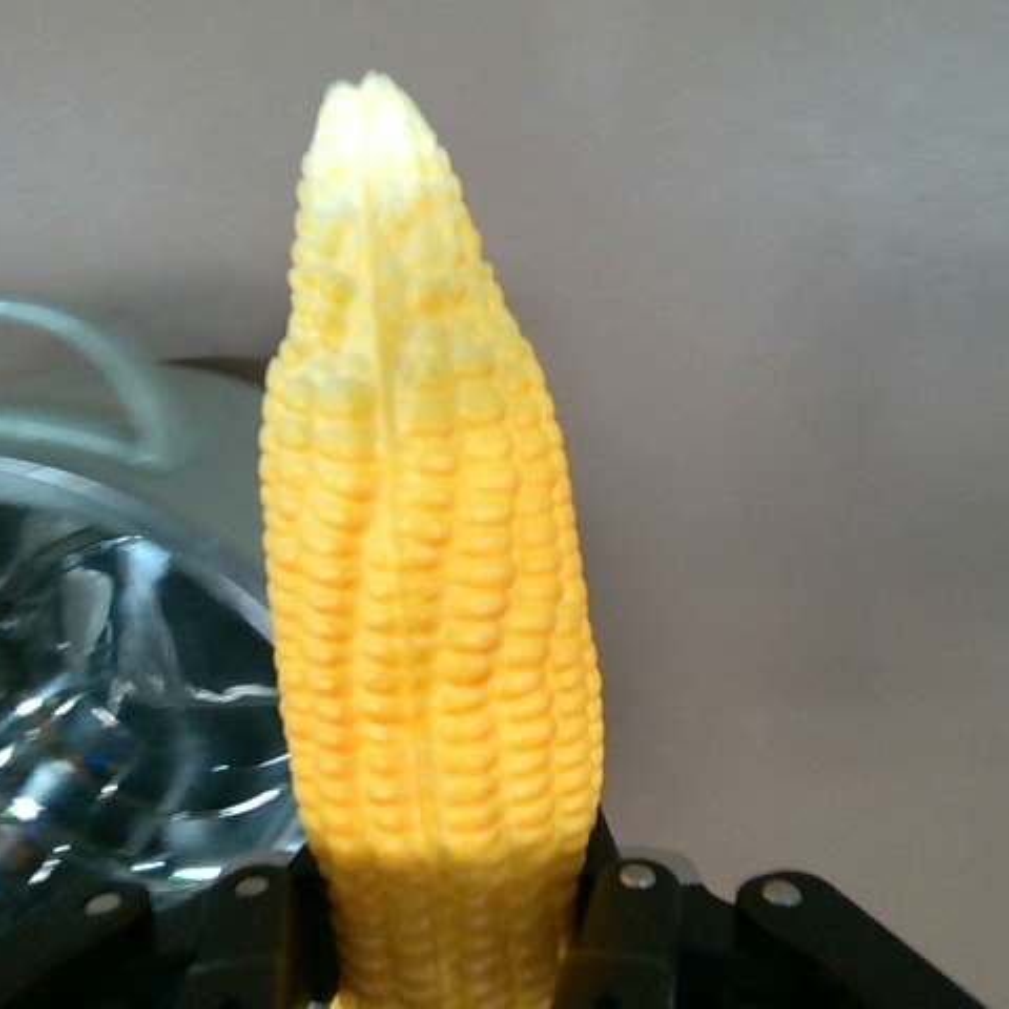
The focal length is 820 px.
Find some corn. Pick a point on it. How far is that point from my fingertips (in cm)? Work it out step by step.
Where the fingertips would meet: at (473, 804), depth ≈ 16.4 cm
Corn: at (434, 652), depth ≈ 10.4 cm
Forward = object depth - fingertip depth = 10.4 - 16.4 = -6.0 cm
Right of the fingertips ≈ -0.1 cm
Down from the fingertips ≈ -4.1 cm
Distance = √(forward² + right² + down²) = √((-6.0)² + (-0.1)² + (-4.1)²) = 7.3 cm
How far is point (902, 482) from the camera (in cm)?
32.5
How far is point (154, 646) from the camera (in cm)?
34.1
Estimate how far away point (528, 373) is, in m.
0.10
